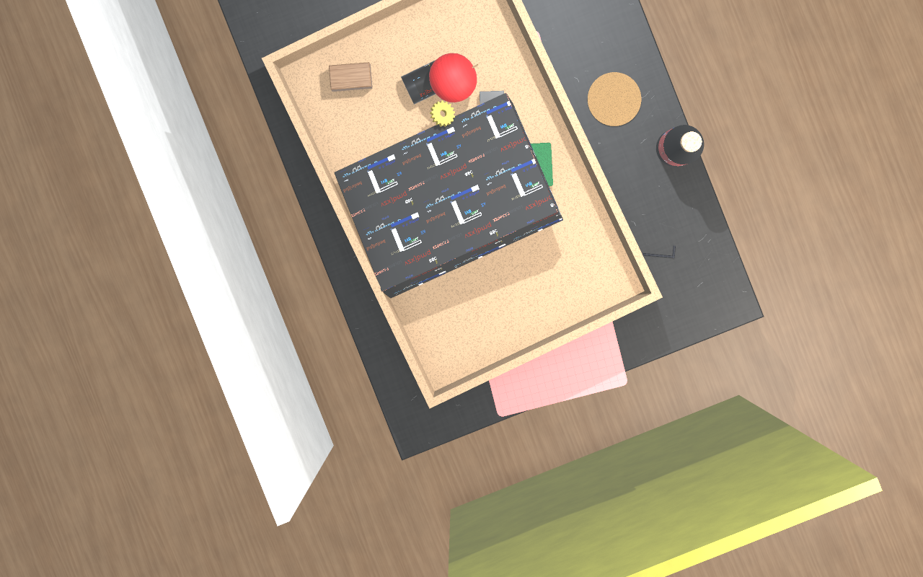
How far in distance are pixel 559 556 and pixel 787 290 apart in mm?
1196

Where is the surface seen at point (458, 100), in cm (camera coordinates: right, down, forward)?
(-0.4, -29.2, 302.3)

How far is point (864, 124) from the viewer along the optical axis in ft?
13.266

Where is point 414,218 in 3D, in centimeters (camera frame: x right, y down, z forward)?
(-7.3, -10.9, 301.9)

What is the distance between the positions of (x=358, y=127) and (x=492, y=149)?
241mm

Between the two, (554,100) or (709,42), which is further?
(709,42)

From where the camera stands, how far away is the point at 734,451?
3387 millimetres

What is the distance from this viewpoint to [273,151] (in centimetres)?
404.4

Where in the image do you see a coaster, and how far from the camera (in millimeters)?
[614,99], 3115 millimeters

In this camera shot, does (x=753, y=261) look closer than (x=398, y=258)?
No

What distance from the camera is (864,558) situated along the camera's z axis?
4071 mm

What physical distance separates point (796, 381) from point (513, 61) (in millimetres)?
1259

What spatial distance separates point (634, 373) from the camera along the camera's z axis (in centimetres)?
405.9

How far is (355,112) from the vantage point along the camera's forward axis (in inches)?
122.71

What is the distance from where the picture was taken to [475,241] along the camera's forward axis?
2990 millimetres

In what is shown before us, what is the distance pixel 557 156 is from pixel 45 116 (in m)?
1.383

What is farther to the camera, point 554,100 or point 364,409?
point 364,409

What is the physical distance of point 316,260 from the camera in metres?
4.051

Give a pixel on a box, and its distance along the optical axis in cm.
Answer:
(448, 196), 301.4 cm
